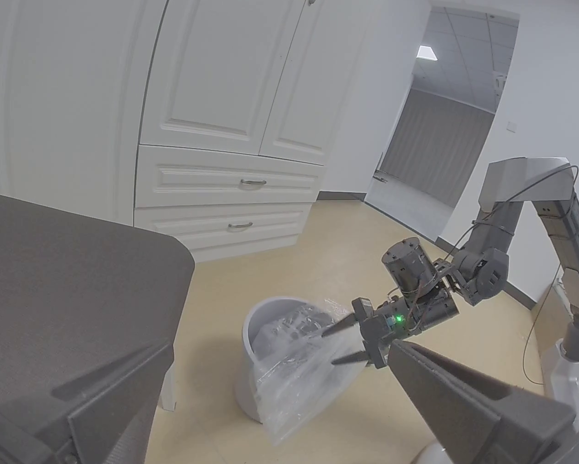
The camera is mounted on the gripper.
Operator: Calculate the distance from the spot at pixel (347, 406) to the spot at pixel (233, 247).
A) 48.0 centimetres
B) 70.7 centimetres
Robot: B
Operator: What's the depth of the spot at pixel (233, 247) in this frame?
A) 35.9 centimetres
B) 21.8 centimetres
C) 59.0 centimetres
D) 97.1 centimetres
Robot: D
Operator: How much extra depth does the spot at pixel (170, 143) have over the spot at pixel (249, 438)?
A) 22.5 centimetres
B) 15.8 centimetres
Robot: B
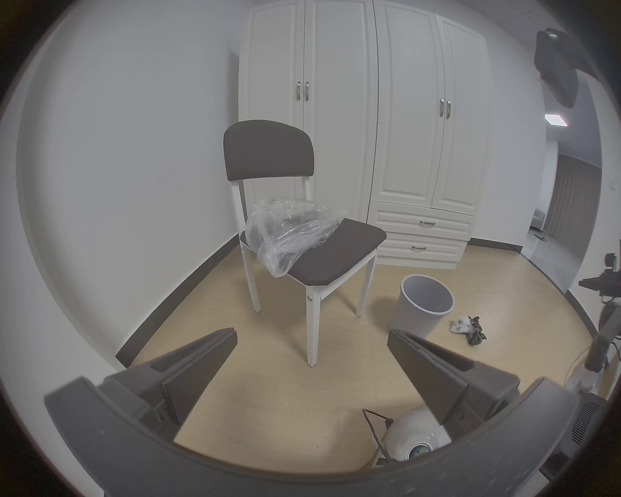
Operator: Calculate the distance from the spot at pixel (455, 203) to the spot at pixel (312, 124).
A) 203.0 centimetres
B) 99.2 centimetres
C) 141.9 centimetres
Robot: B
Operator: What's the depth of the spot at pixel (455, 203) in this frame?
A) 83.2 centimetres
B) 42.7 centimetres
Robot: A
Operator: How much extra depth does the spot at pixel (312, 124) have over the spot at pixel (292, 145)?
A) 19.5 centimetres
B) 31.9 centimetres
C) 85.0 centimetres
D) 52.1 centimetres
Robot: A
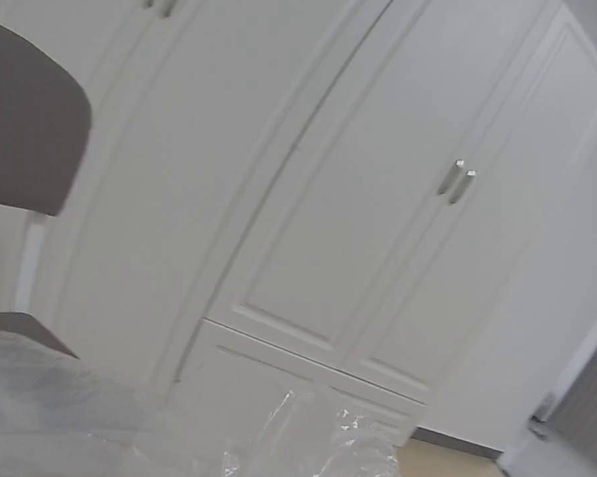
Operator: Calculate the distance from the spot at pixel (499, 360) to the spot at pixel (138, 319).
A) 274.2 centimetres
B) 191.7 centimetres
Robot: B
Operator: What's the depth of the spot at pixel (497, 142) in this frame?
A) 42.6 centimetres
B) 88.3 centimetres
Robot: B
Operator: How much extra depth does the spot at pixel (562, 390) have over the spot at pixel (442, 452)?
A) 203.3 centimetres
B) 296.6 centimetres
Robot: B
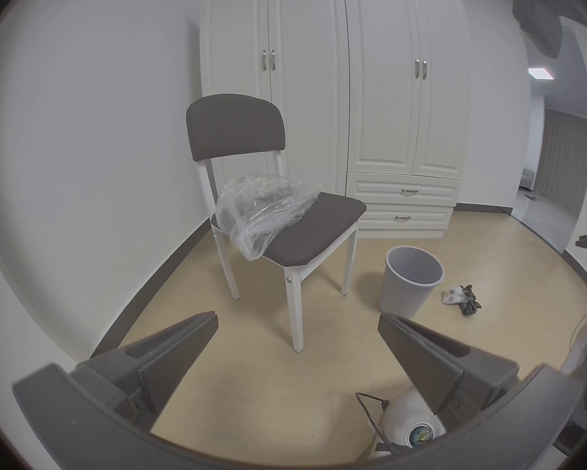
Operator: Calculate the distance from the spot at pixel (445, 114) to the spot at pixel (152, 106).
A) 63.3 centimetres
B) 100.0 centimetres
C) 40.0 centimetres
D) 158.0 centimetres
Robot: D
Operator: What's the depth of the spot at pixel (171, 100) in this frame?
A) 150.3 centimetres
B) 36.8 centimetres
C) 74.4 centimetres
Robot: C
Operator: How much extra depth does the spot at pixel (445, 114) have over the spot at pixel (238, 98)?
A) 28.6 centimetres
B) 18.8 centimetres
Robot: B
